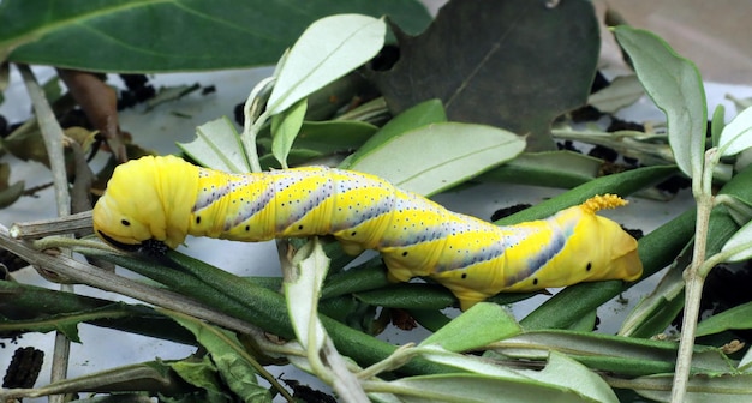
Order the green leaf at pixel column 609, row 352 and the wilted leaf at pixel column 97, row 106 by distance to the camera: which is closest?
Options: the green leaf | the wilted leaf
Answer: the green leaf
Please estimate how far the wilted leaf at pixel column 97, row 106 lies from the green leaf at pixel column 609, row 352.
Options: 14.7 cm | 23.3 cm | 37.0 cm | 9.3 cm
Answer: 14.7 cm
